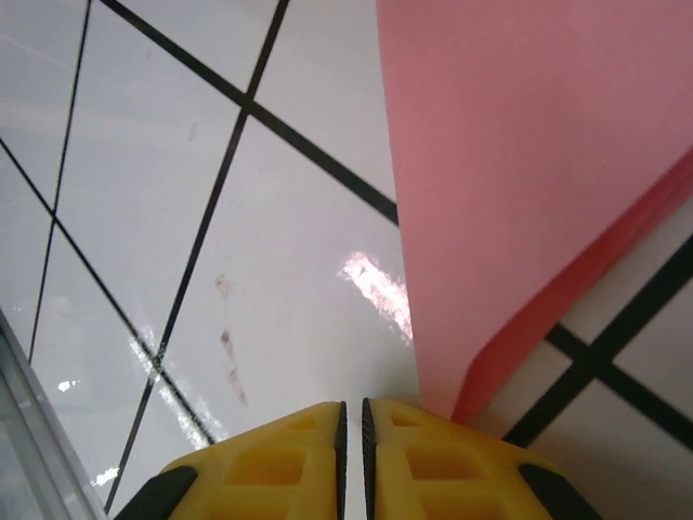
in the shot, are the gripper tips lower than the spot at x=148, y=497 No.
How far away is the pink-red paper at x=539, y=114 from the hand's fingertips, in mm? Estimated at 70 mm.
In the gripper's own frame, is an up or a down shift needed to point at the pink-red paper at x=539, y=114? Move the gripper up.
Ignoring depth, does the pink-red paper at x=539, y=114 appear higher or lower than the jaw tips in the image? In the image, the pink-red paper at x=539, y=114 appears higher than the jaw tips.
